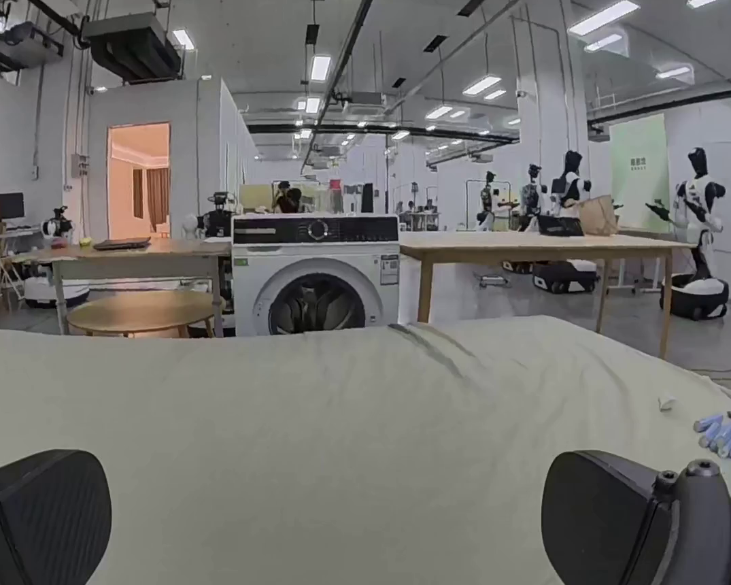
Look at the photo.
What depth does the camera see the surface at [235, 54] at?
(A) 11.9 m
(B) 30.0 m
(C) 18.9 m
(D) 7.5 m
D
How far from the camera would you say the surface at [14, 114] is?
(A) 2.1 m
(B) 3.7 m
B
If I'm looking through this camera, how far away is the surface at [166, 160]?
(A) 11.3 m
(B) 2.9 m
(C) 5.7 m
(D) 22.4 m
C
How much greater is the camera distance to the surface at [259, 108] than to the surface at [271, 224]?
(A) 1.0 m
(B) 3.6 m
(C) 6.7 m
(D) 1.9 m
C
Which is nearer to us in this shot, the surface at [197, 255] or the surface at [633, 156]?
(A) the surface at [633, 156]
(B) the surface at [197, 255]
B
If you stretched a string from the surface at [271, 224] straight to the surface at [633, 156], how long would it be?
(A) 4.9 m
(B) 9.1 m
A
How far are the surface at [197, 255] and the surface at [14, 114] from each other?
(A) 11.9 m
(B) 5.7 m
B
